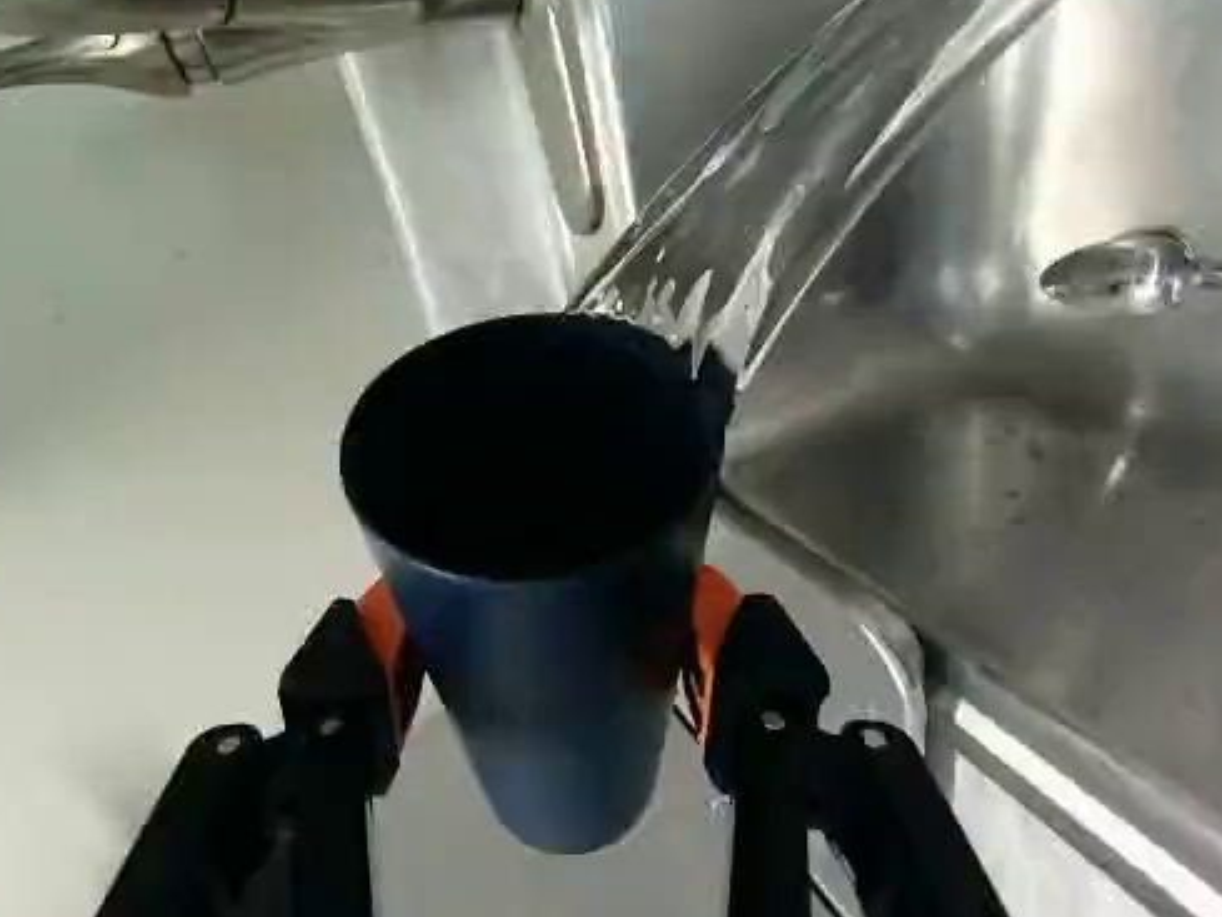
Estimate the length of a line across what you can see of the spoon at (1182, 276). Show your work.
Real size ≈ 3.2 cm
Edge pixels: (1182, 236), (1182, 306)
Size in pixels = 306 - 236 = 70 px
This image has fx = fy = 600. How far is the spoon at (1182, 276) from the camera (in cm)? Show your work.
Depth = focal length × real size / size in pixels = 600 × 3.2 / 70 = 27.4 cm
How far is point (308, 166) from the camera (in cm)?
37.3
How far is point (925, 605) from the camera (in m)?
0.224
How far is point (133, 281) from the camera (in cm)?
36.2
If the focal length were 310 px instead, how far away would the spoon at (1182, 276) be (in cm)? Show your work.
Depth = focal length × real size / size in pixels = 310 × 3.2 / 70 = 14.2 cm
